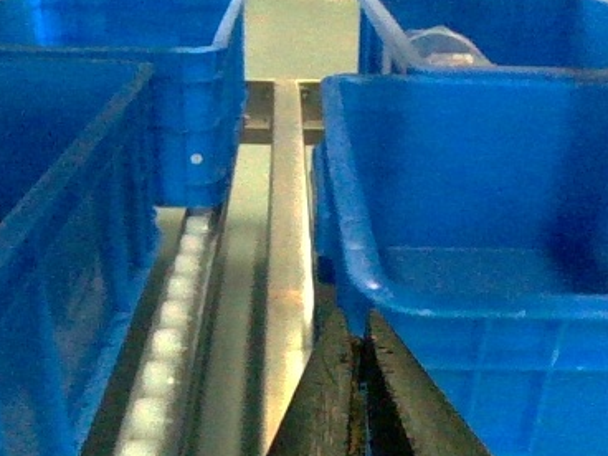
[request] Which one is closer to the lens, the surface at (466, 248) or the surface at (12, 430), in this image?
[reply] The surface at (12, 430).
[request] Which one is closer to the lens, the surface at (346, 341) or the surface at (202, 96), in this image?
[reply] The surface at (346, 341).
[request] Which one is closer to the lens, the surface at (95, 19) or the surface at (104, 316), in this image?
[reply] The surface at (104, 316).
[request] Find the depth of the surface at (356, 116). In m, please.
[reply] ~0.551 m.
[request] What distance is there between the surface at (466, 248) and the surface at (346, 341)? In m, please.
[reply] ~0.550 m.
